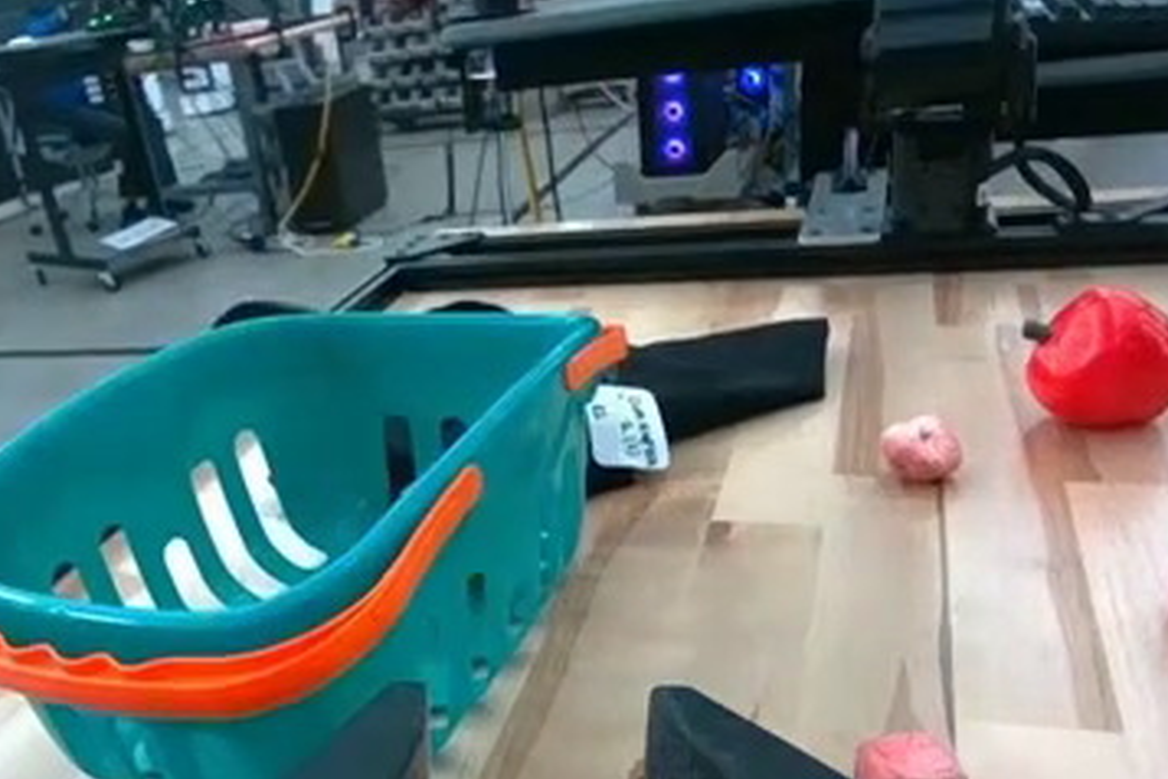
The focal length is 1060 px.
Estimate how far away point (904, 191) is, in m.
0.68
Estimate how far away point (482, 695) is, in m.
0.35
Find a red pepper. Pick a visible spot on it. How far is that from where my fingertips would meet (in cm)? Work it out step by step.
Where the fingertips would meet: pixel (542, 729), depth: about 11.0 cm
Red pepper: pixel (1114, 358), depth: about 43.5 cm
Forward = object depth - fingertip depth = 43.5 - 11.0 = 32.5 cm
Right of the fingertips: about 26.7 cm
Down from the fingertips: about -9.6 cm
Straight-line distance = sqrt(forward^2 + right^2 + down^2) = sqrt(32.5^2 + 26.7^2 + (-9.6)^2) = 43.1 cm
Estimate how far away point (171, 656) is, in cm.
23.2
